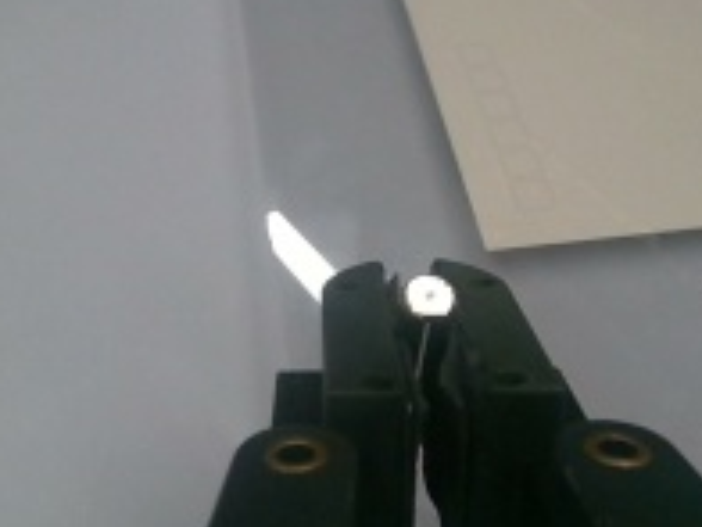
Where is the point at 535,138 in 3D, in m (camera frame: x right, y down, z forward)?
(0.048, -0.032, 0.202)

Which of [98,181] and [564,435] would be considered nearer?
[564,435]

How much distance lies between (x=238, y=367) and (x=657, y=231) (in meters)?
0.103

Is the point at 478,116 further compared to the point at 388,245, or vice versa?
the point at 478,116

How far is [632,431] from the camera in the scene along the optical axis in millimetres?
72

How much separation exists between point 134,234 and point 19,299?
0.095 ft

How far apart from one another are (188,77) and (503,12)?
0.095 meters

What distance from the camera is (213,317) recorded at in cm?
16.9

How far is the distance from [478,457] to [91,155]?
150 mm

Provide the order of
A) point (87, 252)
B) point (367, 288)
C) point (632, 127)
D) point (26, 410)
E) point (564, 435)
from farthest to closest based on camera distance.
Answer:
point (632, 127), point (87, 252), point (26, 410), point (367, 288), point (564, 435)

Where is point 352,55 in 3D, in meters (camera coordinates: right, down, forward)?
(0.001, -0.059, 0.221)

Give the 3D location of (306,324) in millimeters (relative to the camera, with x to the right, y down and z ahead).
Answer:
(-10, 13, 169)

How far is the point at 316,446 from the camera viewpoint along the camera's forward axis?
0.072 meters

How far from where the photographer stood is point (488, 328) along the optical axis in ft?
0.291

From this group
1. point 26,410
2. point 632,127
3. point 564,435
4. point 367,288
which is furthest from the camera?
point 632,127

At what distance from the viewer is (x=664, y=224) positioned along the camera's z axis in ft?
0.610

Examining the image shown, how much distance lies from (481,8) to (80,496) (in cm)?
17.3

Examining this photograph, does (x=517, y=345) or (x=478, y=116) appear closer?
(x=517, y=345)

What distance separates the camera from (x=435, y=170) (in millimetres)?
196

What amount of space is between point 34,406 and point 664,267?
0.461ft

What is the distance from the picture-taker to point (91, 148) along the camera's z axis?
19.8 cm

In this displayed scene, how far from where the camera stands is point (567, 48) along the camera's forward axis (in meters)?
0.223

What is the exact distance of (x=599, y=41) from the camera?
0.740ft
